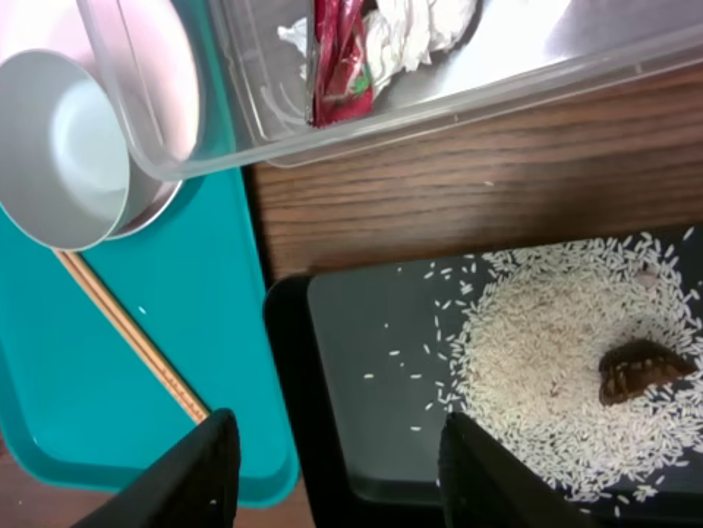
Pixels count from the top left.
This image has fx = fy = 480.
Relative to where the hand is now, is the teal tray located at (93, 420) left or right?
left
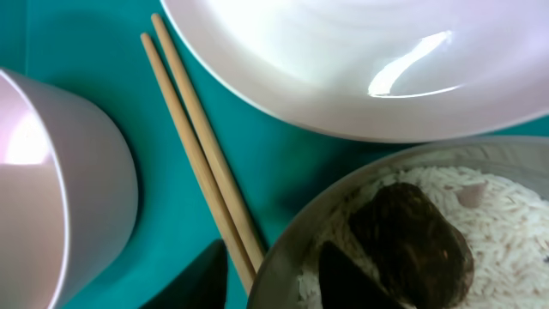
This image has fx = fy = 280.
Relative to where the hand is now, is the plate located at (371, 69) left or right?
right
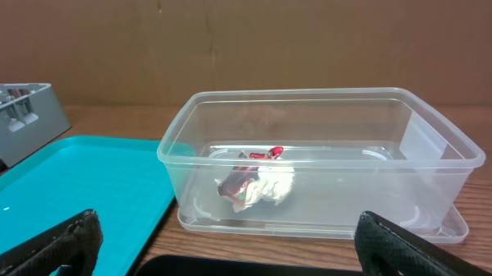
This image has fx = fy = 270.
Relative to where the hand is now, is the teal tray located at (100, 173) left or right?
left
